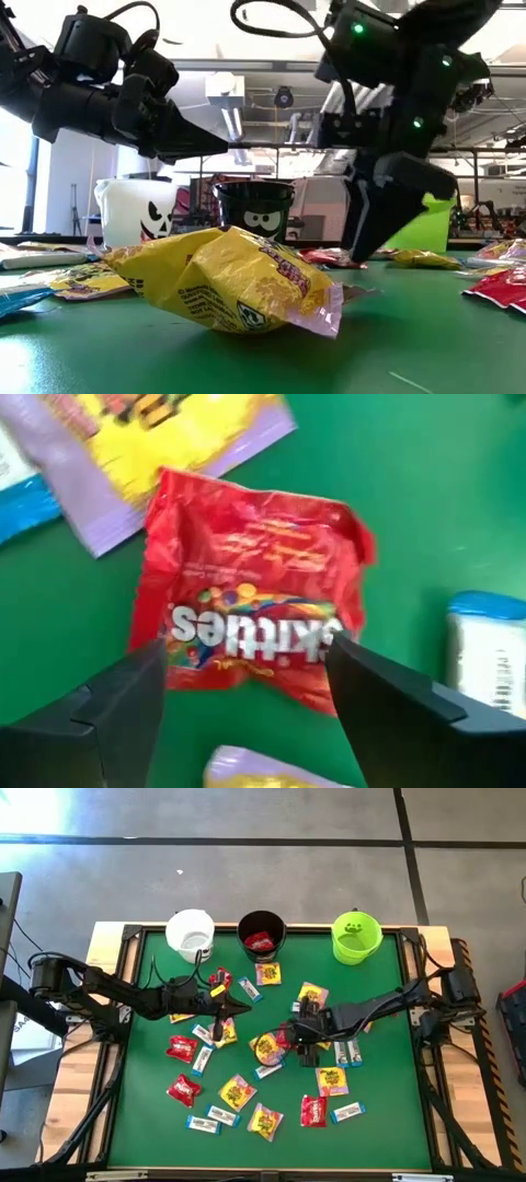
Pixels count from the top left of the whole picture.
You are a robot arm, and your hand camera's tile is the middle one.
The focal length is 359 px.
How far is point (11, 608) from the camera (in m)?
0.107
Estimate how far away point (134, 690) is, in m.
0.074
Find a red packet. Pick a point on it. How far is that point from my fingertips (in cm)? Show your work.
Where the fingertips would meet: at (252, 654), depth: about 10.9 cm
Red packet: at (255, 602), depth: about 10.9 cm
Ahead = object depth - fingertip depth = 10.9 - 10.9 = 0.0 cm
Right of the fingertips: about 0.1 cm
Down from the fingertips: about -1.6 cm
Total distance = sqrt(ahead^2 + right^2 + down^2) = sqrt(0.0^2 + 0.1^2 + (-1.6)^2) = 1.6 cm
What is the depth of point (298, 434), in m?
0.128
